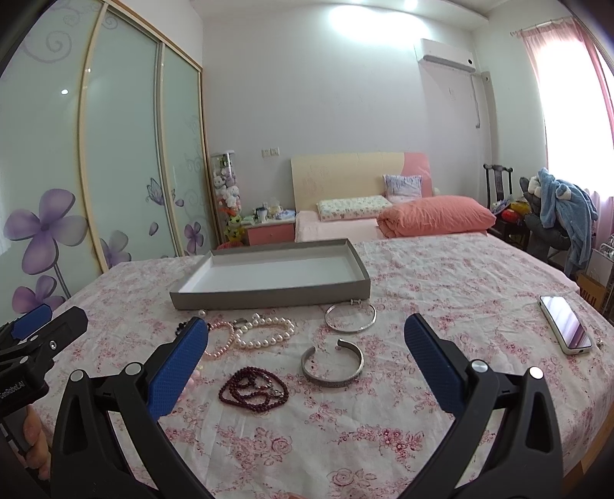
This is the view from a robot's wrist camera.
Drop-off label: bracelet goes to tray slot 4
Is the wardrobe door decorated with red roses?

No, it is decorated with purple flowers.

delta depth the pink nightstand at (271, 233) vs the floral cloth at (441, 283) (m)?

1.78 m

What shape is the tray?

Rectangular with a low rim

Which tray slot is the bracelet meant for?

Slot 4

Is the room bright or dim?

Bright

